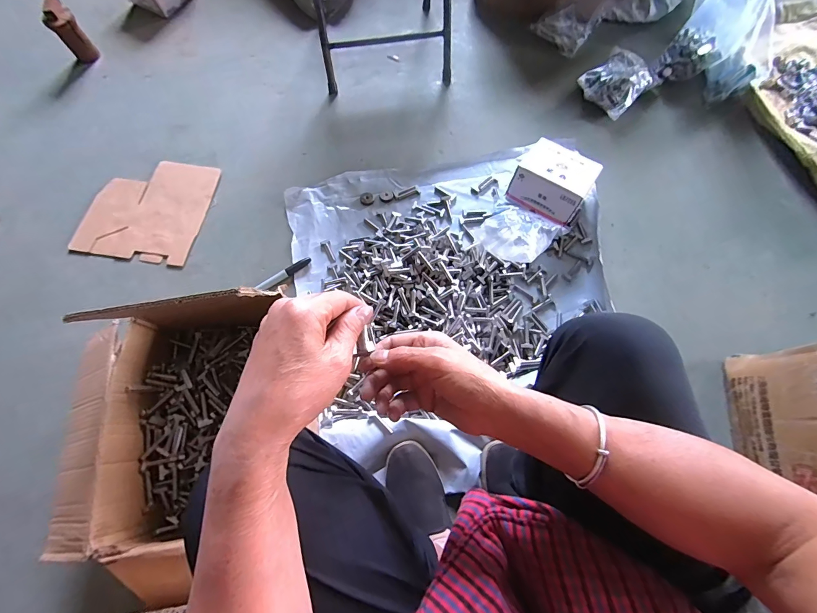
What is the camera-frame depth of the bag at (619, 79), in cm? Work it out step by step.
Edge pixels: (588, 101), (641, 57)
Physical size across the line of sight: about 17.1 cm
Size in pixels = sqrt((641 - 588)^2 + (101 - 57)^2) = 69 px
Focal length: about 350 px
Depth = focal length * physical size / size in pixels = 350 * 17.1 / 69 = 86.7 cm
